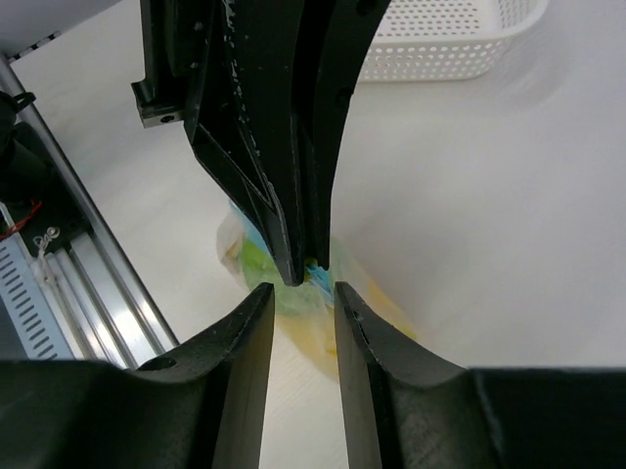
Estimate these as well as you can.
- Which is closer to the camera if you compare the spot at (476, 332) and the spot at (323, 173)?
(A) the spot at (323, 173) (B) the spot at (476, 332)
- (A) the spot at (323, 173)
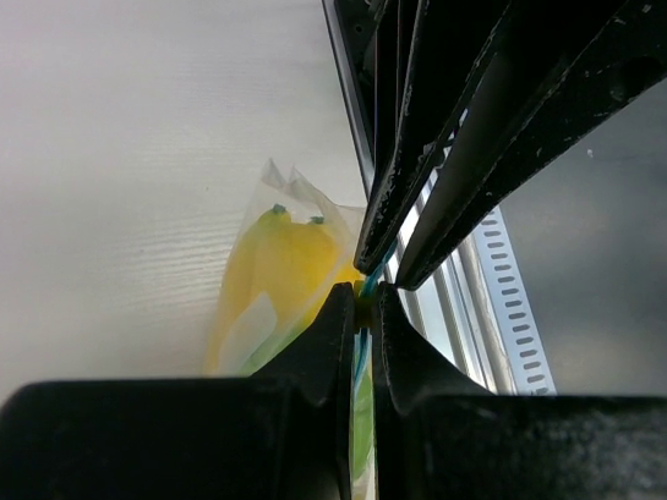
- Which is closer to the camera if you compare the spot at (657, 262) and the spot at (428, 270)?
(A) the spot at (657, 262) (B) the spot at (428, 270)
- (B) the spot at (428, 270)
